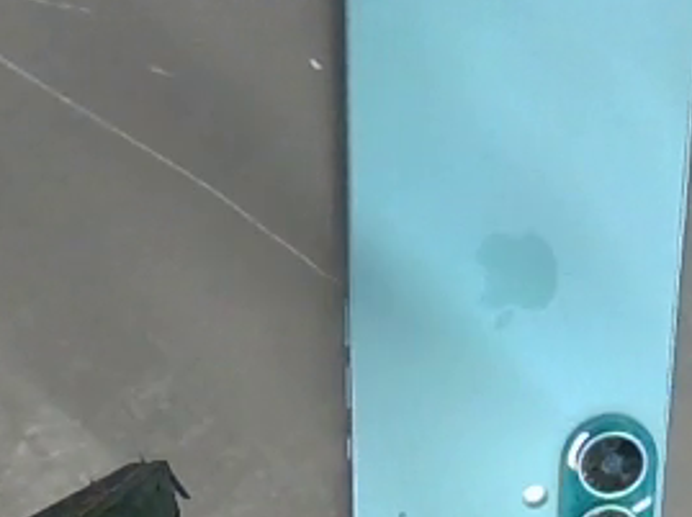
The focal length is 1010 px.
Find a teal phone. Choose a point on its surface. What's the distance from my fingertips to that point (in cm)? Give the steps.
Where the fingertips would meet: pixel (459, 488), depth ≈ 14.9 cm
Teal phone: pixel (523, 29), depth ≈ 19.9 cm
Ahead = object depth − fingertip depth = 19.9 − 14.9 = 5.0 cm
Right of the fingertips ≈ 1.3 cm
Down from the fingertips ≈ -8.4 cm
Straight-line distance = √(ahead² + right² + down²) = √(5.0² + 1.3² + (-8.4)²) = 9.9 cm
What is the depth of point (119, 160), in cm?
20.6
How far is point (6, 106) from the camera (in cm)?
20.1
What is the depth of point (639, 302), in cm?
21.7
